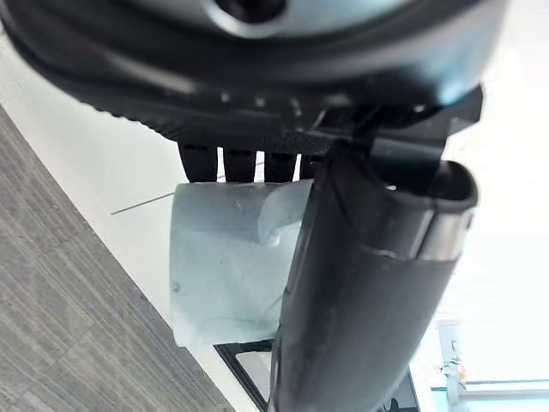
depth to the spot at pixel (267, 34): 4.2 cm
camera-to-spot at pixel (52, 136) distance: 68.6 cm
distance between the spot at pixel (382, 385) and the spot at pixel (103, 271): 94.8 cm
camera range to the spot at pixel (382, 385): 6.1 cm
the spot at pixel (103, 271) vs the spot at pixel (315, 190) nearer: the spot at pixel (315, 190)
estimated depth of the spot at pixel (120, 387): 75.9 cm
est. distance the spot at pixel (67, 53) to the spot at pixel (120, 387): 98.9 cm
